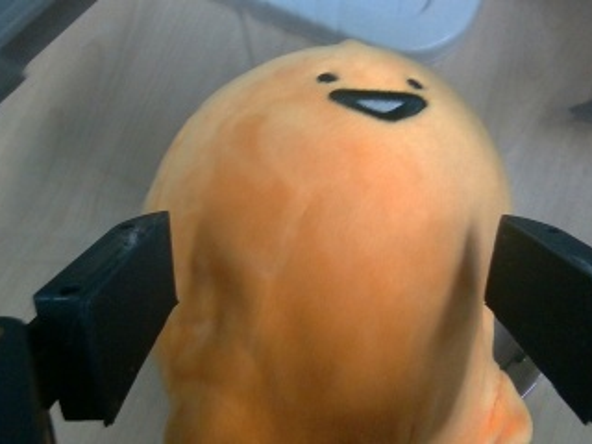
When you look at this photo, can you tell me which of the two, the orange plush toy @ 337,258 or the spot at 182,63, is positioned farther away from the camera that took it?
Answer:
spot at 182,63
What is the true 3D distance from the orange plush toy @ 337,258 to the spot at 241,426? Measure in mm. Digits only.
Answer:
48
Depth estimate for the spot at 241,426, please. Measure in mm. Digits only.
Answer:
99
